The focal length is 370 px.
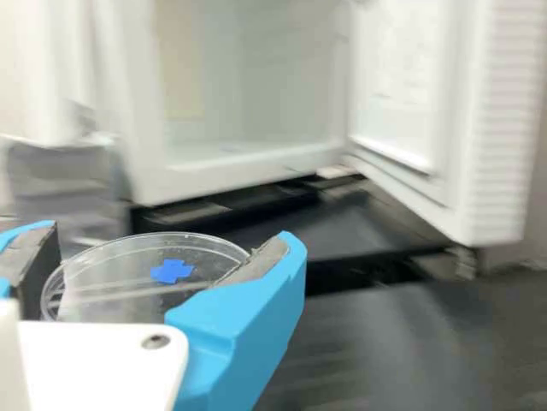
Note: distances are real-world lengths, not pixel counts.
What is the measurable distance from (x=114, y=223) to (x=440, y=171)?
0.983 ft

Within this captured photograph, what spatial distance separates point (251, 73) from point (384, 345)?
0.605m

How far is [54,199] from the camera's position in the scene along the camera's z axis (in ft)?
1.136

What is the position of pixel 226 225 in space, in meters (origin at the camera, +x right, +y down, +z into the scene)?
(-0.059, 0.024, 0.436)

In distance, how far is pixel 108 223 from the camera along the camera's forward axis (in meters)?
0.369

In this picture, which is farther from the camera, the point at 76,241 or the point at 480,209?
the point at 76,241

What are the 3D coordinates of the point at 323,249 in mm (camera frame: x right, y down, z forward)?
(44, 42, 350)

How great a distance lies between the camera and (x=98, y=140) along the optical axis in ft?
1.151

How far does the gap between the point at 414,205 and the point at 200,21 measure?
554 millimetres

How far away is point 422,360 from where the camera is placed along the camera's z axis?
0.631 ft

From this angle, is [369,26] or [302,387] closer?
[302,387]

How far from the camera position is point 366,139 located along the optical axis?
476 millimetres

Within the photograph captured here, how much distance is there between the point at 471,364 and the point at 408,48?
0.848 ft

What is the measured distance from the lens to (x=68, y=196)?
0.350m

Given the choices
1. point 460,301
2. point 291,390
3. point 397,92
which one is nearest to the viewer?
point 291,390

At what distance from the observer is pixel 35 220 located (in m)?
0.344

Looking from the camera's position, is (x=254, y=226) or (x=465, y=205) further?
(x=254, y=226)

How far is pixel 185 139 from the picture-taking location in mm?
709

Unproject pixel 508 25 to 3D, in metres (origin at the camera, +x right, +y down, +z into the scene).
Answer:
(0.132, -0.102, 0.214)

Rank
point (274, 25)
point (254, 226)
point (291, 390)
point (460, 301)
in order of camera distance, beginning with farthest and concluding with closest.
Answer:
point (274, 25)
point (254, 226)
point (460, 301)
point (291, 390)

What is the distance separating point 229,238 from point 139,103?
0.536 ft

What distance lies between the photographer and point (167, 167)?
0.401m

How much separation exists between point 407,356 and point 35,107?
1.149ft
